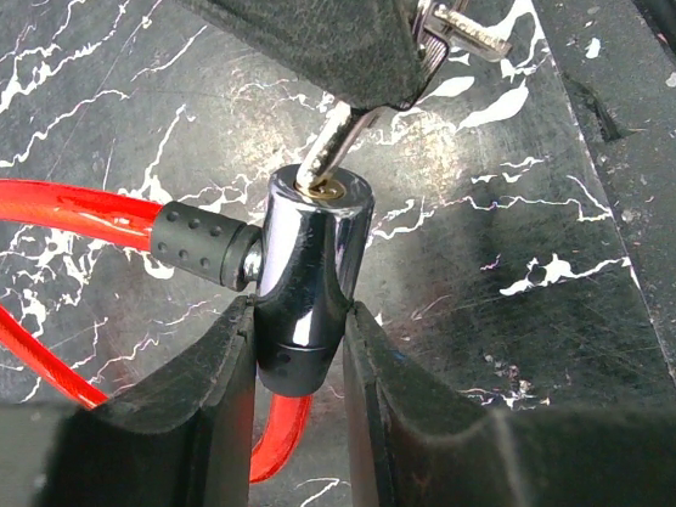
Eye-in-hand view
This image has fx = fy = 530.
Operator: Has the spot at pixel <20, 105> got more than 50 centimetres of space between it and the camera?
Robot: no
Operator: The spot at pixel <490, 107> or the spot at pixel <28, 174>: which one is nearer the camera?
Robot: the spot at pixel <490, 107>
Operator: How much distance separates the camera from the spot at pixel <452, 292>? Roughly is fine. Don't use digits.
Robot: twenty-one centimetres
